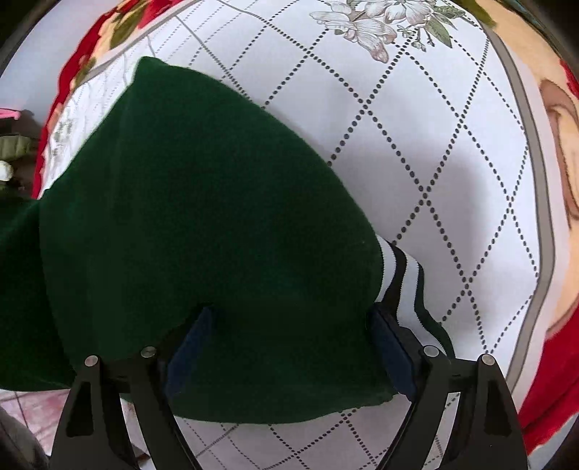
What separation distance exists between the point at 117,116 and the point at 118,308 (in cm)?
14.7

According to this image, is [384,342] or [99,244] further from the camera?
[99,244]

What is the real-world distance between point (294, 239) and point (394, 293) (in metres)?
0.06

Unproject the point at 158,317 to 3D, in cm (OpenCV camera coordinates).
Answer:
(-7.8, 4.4, 11.4)

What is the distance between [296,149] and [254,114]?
3.2 cm

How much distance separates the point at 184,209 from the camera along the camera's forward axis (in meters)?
0.10

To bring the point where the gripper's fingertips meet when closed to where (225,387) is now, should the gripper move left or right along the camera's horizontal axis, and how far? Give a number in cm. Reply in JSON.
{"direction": "left", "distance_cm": 3.7}

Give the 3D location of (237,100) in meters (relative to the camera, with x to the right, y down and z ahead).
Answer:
(-0.028, -0.081, 0.104)

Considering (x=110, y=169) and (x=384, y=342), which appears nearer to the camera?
(x=384, y=342)

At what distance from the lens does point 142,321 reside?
116 millimetres

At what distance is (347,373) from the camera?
0.10m

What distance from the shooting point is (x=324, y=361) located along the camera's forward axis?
0.326 feet

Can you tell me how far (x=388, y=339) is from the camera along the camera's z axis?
0.264 ft

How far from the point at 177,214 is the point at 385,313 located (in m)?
0.11

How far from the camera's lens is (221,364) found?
4.19 inches

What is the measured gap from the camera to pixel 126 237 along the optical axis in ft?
0.38

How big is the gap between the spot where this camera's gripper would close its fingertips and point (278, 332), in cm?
2.8

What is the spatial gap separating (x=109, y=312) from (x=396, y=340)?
18.0 cm

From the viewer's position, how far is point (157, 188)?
10.7cm

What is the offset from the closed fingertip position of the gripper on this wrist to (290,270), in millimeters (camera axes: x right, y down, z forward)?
(0, -25, -28)

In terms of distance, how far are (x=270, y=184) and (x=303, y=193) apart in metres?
0.02

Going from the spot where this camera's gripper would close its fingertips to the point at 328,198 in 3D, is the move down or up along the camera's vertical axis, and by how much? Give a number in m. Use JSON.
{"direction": "up", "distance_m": 0.058}

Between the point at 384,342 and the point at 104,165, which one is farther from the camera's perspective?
the point at 104,165

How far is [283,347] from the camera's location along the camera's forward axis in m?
0.10

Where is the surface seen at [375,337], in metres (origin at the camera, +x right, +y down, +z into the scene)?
(0.041, 0.042, 0.092)
